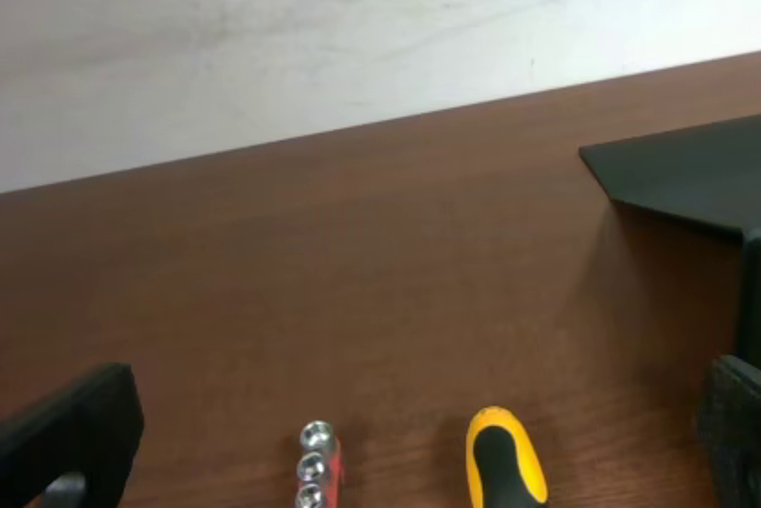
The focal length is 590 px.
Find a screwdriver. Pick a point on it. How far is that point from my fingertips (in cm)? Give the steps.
Where the fingertips would meet: at (417, 391), depth ≈ 9.5 cm
Screwdriver: at (507, 481), depth ≈ 22.8 cm
Ahead = object depth - fingertip depth = 22.8 - 9.5 = 13.3 cm
Right of the fingertips ≈ 3.3 cm
Down from the fingertips ≈ 8.2 cm
Straight-line distance = √(ahead² + right² + down²) = √(13.3² + 3.3² + 8.2²) = 16.0 cm
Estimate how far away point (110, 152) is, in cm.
61.9
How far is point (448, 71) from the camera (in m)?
0.61
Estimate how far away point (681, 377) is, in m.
0.29
